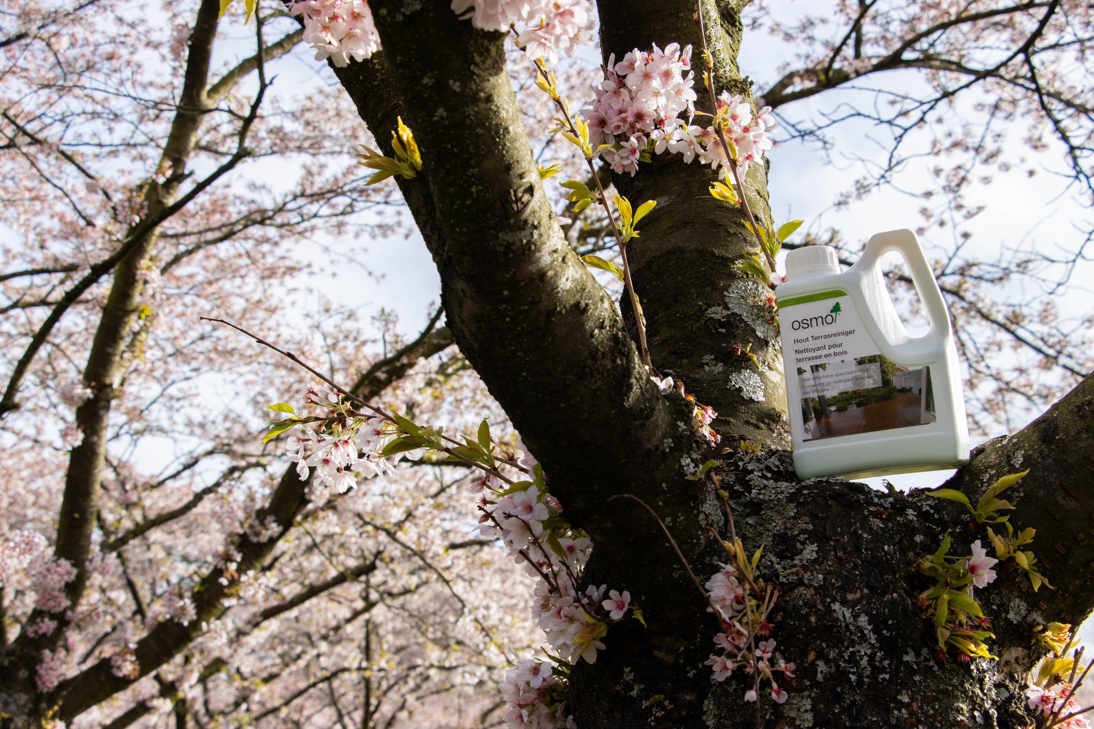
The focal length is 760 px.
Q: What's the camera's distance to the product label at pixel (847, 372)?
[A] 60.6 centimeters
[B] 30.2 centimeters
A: A
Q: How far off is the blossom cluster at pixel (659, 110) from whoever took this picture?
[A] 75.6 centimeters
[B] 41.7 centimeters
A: A
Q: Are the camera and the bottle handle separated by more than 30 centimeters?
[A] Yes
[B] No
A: A
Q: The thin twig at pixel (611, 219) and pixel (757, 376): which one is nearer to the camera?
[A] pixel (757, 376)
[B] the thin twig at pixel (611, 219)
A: B
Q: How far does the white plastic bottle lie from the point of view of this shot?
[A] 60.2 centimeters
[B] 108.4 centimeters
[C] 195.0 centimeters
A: A
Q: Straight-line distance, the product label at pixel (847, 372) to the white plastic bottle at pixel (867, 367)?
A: 1.6 centimeters.
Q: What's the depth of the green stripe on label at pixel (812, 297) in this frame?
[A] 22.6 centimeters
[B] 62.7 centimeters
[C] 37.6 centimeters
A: B
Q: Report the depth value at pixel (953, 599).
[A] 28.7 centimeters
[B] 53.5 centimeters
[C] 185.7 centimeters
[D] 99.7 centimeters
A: B
